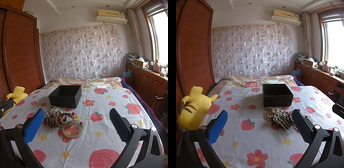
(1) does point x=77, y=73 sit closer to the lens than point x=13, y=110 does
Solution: nope
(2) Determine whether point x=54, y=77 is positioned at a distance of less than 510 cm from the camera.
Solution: yep
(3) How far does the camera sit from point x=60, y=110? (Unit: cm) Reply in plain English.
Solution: Looks like 30.7 cm.
